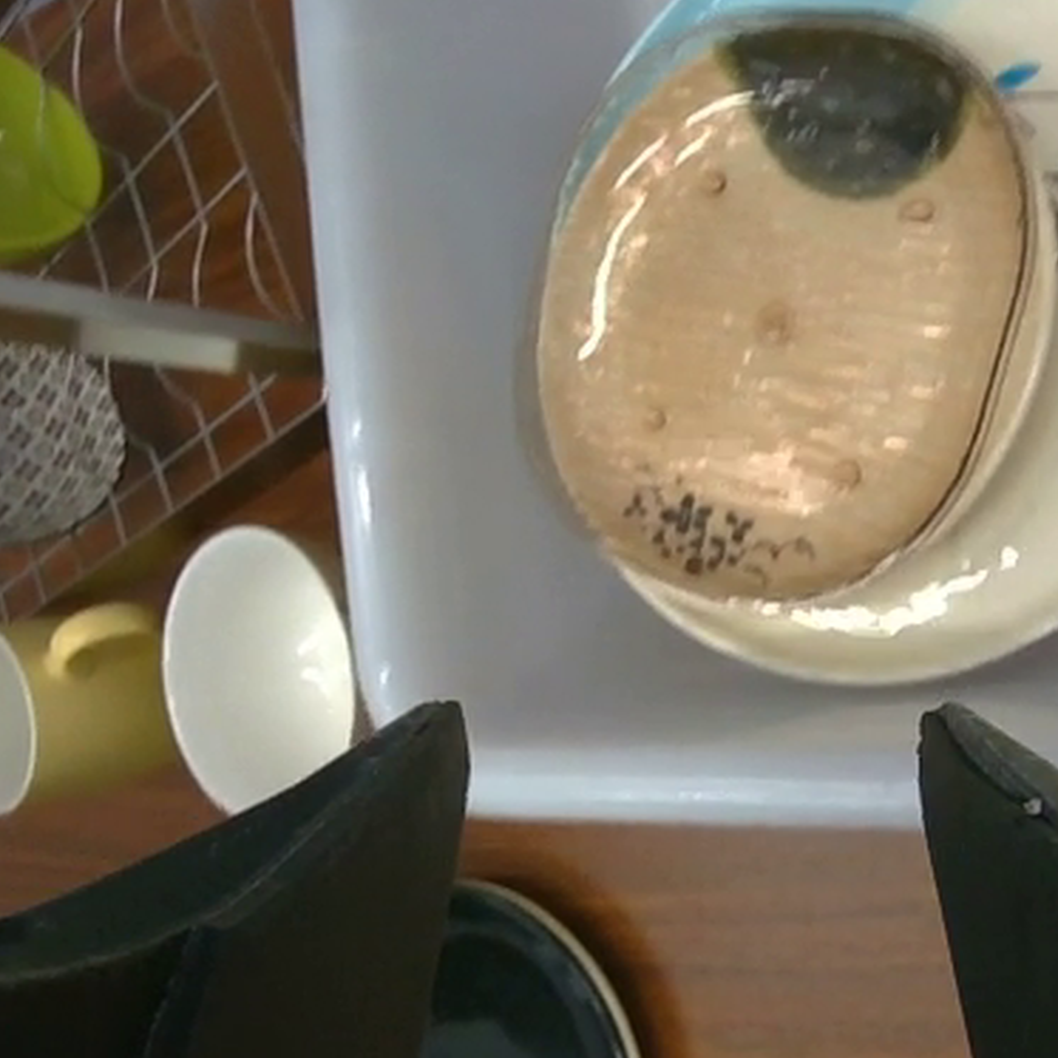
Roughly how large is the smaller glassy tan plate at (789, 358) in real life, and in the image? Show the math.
Real span ≈ 14.8 cm
Edge pixels: (738, 600), (825, 16)
Span in the image = √((825 − 738)² + (600 − 16)²) = 590 px
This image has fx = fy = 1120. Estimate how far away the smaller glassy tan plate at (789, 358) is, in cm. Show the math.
Distance = focal length × real span / span in the image = 1120 × 14.8 / 590 = 28.1 cm
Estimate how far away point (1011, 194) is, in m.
0.260
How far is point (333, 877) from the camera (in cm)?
9.7
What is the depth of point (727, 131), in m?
0.298
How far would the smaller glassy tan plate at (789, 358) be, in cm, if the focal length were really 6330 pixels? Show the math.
Distance = focal length × real span / span in the image = 6330 × 14.8 / 590 = 158.8 cm
